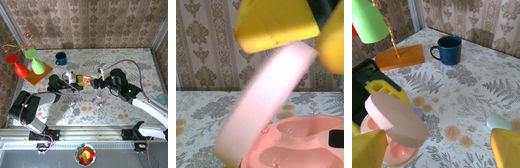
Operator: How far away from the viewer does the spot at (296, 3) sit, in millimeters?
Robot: roughly 166 mm
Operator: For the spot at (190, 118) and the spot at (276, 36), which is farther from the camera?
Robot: the spot at (190, 118)
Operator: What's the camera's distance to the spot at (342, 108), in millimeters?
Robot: roughly 591 mm
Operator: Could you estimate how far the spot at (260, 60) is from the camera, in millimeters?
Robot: roughly 767 mm
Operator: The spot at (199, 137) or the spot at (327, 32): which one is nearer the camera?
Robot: the spot at (327, 32)
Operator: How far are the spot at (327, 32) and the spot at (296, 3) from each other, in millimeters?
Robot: roughly 88 mm
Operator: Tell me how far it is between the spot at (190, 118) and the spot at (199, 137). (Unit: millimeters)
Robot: roughly 96 mm
